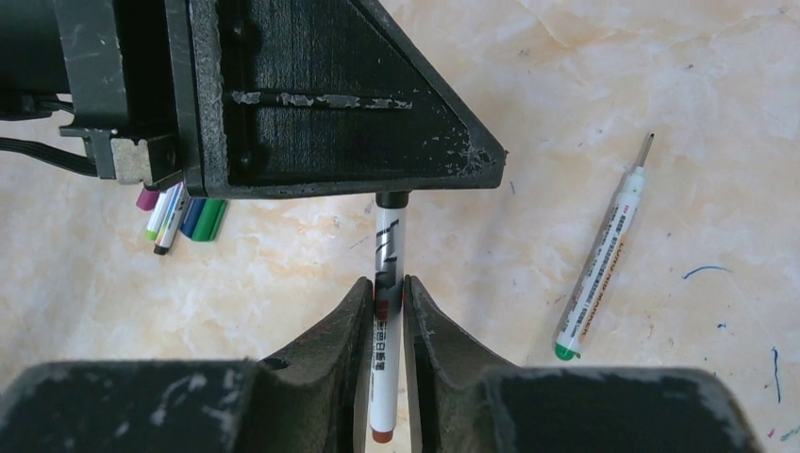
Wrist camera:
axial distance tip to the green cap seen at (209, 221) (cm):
11.9
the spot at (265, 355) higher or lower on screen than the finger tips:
lower
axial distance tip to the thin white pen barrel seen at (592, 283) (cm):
3.4
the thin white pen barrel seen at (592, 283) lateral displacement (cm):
right 10.4
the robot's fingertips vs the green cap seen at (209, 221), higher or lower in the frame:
lower
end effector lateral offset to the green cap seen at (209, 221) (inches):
left 5.4
